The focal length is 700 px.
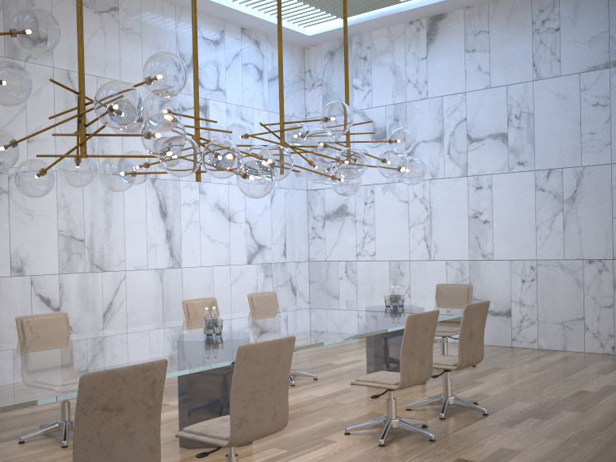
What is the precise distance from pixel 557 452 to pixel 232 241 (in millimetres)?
6667

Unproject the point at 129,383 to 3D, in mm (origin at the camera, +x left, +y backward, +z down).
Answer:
(817, -3170, 701)

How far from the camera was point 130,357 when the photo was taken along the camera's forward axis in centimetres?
442

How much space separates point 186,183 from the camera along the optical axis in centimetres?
1012

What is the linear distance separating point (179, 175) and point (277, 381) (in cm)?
159

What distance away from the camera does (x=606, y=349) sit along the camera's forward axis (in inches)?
369

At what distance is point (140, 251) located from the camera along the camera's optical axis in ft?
30.9

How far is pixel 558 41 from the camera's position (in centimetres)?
981

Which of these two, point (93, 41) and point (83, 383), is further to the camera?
point (93, 41)

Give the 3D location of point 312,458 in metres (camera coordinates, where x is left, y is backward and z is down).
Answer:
(-0.03, -4.98, 1.63)

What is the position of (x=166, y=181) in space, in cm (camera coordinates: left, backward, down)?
(198, -983, -69)

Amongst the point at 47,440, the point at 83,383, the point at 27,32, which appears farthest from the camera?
the point at 47,440

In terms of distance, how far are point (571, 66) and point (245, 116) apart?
479 centimetres

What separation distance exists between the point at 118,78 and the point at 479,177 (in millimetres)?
5303

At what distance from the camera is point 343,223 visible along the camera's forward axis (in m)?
11.9

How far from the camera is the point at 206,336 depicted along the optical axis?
5.43m

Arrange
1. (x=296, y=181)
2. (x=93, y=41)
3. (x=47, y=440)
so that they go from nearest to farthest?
(x=47, y=440)
(x=93, y=41)
(x=296, y=181)

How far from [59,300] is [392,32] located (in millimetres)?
6633

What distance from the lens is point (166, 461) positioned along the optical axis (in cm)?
495

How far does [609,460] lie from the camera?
4.85 meters

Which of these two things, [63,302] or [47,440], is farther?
[63,302]

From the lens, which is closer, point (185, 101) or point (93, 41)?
point (93, 41)

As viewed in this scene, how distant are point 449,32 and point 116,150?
207 inches
